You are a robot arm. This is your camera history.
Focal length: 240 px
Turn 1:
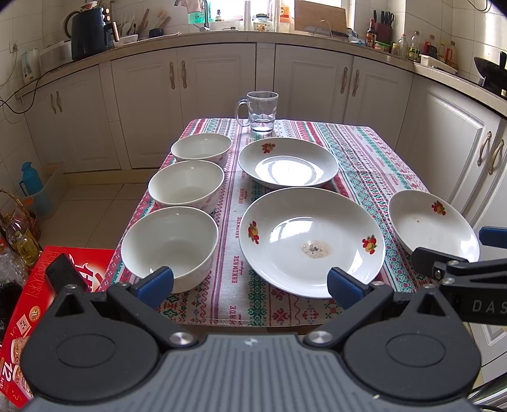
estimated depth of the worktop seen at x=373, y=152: 51.0 centimetres
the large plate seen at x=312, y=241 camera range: 29.5 centimetres
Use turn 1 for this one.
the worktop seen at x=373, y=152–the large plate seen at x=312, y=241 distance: 36.0 centimetres
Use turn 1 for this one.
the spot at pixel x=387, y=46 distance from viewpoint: 99.1 centimetres
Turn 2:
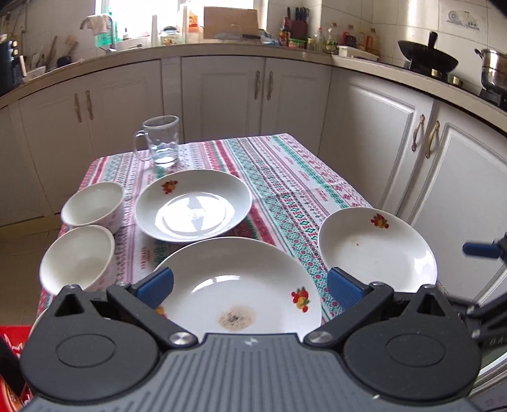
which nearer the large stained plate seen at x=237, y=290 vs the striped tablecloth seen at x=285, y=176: The large stained plate
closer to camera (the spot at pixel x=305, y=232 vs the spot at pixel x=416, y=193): The spot at pixel x=305, y=232
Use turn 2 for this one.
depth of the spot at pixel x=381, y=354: 4.7 centimetres
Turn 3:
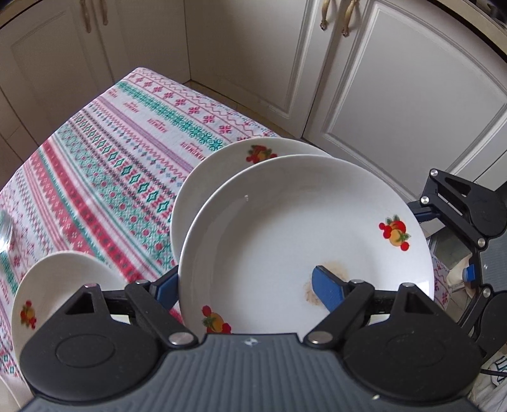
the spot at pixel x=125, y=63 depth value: 65.9 centimetres
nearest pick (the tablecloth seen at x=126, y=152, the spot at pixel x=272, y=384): The spot at pixel x=272, y=384
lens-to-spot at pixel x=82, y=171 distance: 23.5 centimetres
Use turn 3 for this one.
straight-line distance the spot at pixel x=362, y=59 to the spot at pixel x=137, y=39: 76.8 centimetres
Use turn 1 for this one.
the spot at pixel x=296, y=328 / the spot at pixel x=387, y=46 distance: 158.3 centimetres
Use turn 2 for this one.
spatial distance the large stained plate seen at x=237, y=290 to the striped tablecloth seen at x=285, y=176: 27.7 centimetres
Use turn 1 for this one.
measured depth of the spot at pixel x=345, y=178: 41.9 centimetres
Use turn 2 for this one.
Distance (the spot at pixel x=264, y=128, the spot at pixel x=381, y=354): 117.3 centimetres
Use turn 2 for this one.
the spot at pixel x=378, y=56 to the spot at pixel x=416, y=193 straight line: 103.6 centimetres
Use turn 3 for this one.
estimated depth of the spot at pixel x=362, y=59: 48.3 centimetres
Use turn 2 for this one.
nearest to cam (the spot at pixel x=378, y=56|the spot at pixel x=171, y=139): The spot at pixel x=171, y=139
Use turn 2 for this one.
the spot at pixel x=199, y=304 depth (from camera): 23.8 centimetres
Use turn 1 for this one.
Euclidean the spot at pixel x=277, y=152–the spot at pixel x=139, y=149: 103.4 centimetres
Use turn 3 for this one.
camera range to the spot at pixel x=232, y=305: 14.4 centimetres
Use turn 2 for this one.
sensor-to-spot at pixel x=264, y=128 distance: 112.5 centimetres
